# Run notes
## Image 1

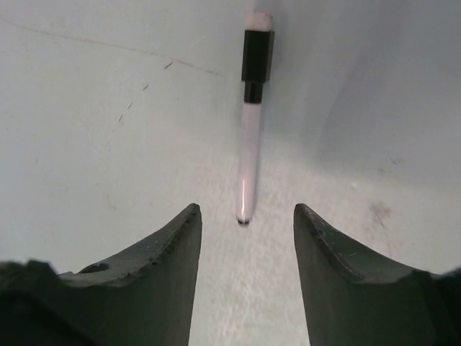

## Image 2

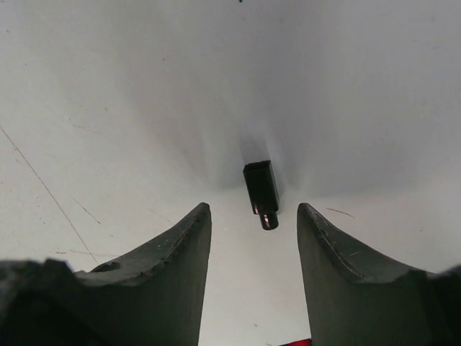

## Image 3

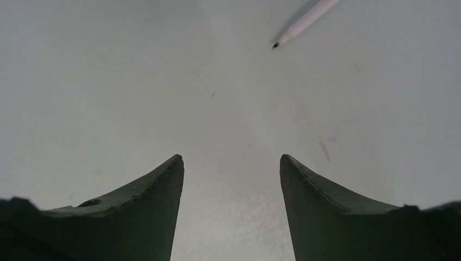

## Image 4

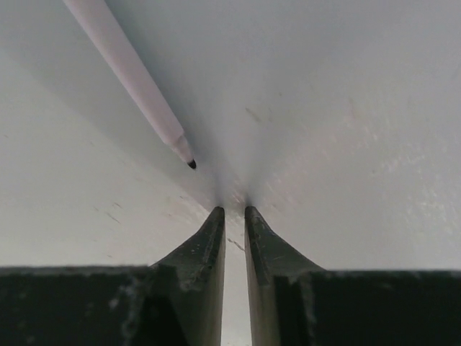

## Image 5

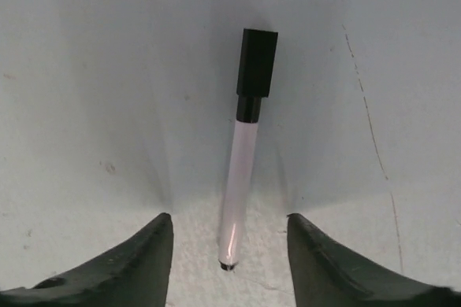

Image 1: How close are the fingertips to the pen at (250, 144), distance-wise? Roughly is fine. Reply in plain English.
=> Looks like 4 cm.
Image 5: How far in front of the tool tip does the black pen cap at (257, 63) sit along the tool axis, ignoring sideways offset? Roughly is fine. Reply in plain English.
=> Approximately 3 cm.
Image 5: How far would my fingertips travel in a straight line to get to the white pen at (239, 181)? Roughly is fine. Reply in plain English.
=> It measures 2 cm.
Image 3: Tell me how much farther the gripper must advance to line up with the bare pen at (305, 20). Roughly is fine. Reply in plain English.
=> That'd be 11 cm.
